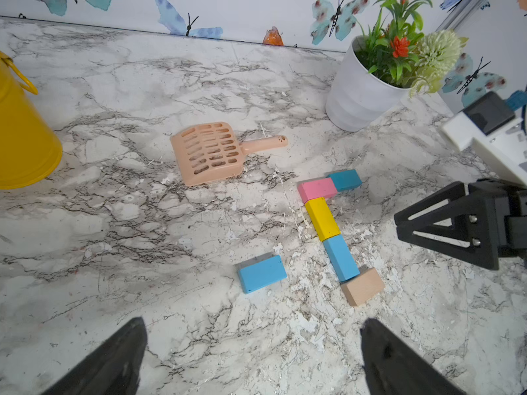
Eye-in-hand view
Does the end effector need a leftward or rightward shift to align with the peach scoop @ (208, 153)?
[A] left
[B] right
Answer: A
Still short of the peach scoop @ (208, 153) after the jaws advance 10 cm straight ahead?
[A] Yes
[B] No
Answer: A
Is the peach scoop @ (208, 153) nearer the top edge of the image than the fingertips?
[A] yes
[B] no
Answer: A
